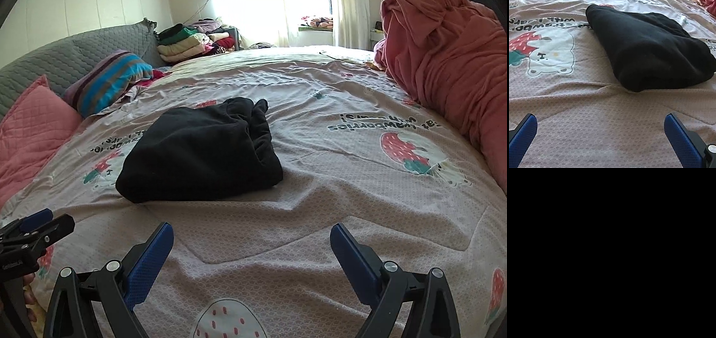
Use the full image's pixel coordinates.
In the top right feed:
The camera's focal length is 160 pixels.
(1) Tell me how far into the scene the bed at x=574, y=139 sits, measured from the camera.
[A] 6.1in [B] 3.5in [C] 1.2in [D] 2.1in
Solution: A
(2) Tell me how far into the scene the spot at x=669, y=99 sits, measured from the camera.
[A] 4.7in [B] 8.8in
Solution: B
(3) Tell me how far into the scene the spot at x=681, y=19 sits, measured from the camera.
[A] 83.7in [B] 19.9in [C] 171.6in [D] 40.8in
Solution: B
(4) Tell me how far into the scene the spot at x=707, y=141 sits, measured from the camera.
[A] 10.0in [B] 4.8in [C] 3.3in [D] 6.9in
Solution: D
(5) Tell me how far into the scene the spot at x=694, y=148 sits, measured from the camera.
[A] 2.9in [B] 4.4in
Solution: A
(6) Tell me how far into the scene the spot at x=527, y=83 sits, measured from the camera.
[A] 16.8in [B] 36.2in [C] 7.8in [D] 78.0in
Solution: C
